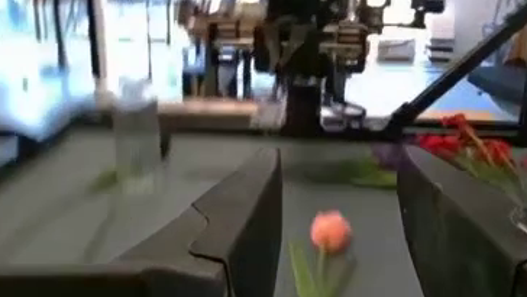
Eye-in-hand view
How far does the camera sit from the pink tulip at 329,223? 45.8 cm.
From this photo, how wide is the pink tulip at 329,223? Probably around 3.7 cm.
